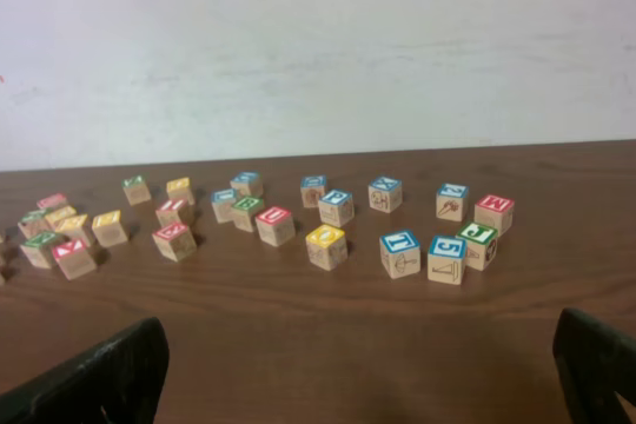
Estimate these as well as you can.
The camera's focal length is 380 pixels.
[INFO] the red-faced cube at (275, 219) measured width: 3.7 cm.
